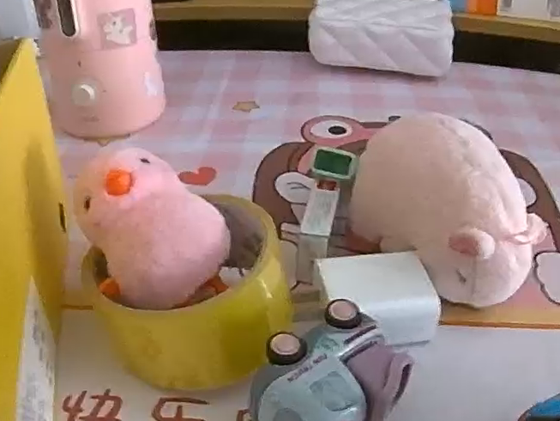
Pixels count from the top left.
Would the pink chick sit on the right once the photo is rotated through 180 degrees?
yes

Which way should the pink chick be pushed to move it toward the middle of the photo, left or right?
right

